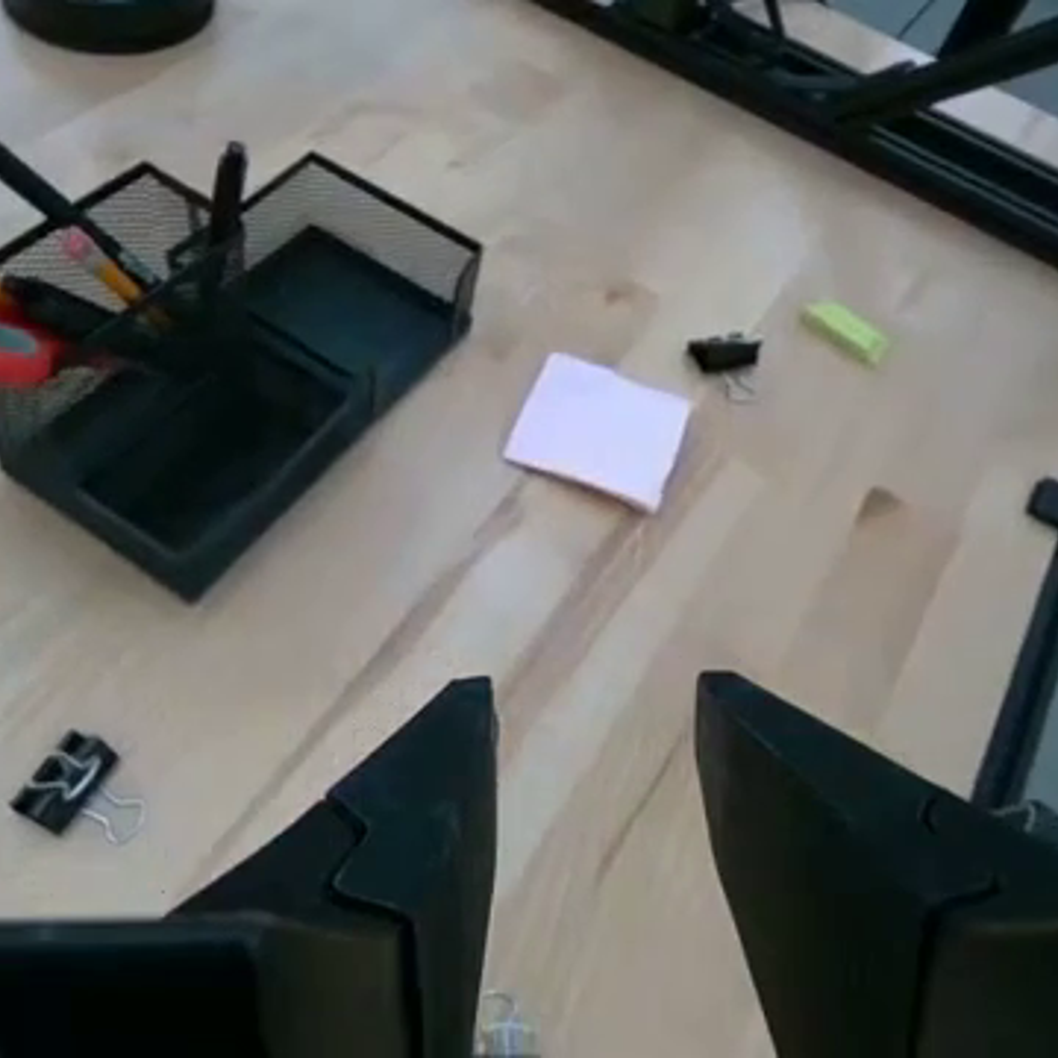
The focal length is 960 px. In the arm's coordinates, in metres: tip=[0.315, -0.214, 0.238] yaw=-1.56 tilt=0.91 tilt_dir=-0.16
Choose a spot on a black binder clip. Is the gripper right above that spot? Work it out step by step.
Black binder clip: pixel (60, 792)
Spot straight below the gripper: (378, 971)
Error right in the image ≈ -0.112 m
Error up in the image ≈ 0.052 m
Image right, in the arm's axes = (cos(yaw), sin(yaw)) = (cos(-1.56), sin(-1.56)) = (0.011, -1.000)
Image up, in the arm's axes = (-sin(yaw), cos(yaw)) = (1.000, 0.011)
Move = error right * image right + error up * image up = -0.112 * (0.011, -1.000) + 0.052 * (1.000, 0.011) = (0.051, 0.113) m
New position = tip + move = (0.315, -0.214) + (0.051, 0.113) = (0.366, -0.101) m
Length of the move = sqrt(0.051^2 + 0.113^2) = 0.124 m
Lined up (within 0.02 m)? 0.124 >= 0.02, so no
